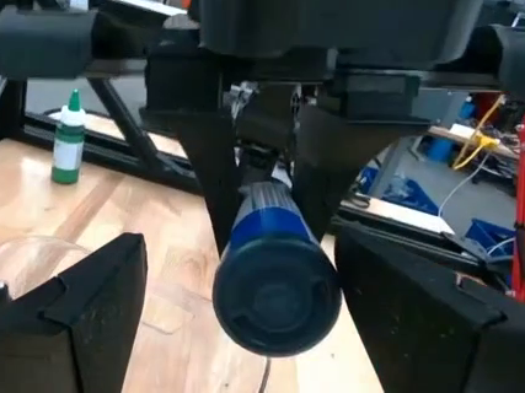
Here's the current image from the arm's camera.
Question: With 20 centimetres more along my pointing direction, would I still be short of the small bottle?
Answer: Yep

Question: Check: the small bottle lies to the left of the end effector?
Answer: Yep

